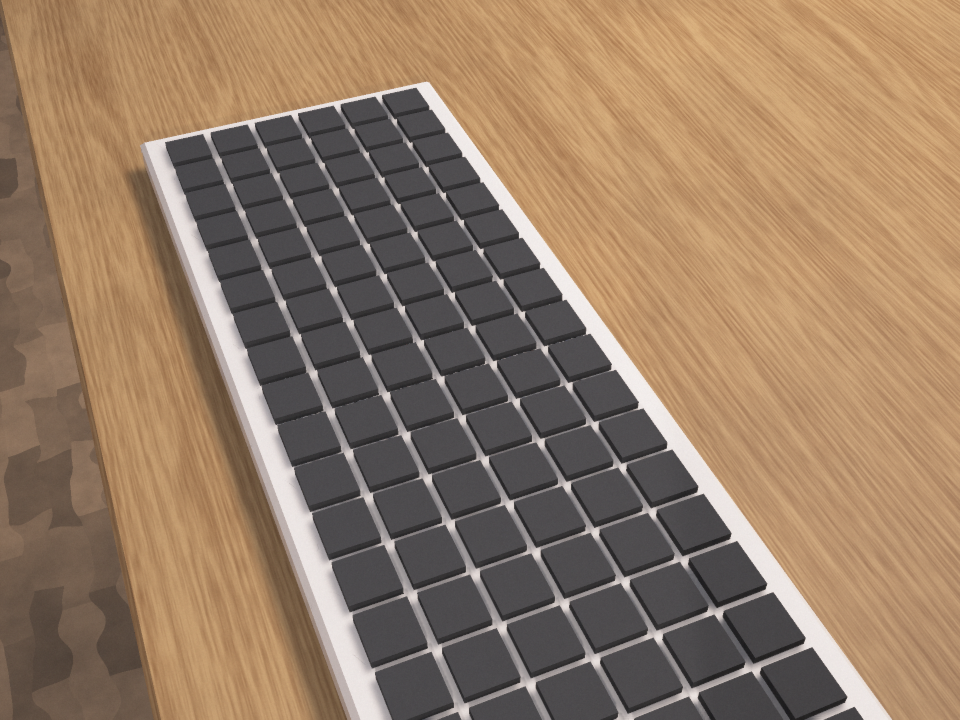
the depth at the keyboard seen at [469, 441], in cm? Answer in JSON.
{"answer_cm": 36.4}
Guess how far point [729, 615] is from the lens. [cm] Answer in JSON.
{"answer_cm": 31.9}
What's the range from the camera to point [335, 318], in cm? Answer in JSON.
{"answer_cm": 40.5}
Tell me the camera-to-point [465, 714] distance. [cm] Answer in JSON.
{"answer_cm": 30.1}
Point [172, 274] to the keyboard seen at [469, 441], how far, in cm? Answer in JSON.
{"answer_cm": 15.3}
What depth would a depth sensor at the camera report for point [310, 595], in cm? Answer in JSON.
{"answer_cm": 32.8}
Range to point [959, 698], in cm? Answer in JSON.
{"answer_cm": 32.0}
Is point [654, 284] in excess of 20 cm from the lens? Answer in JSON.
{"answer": true}
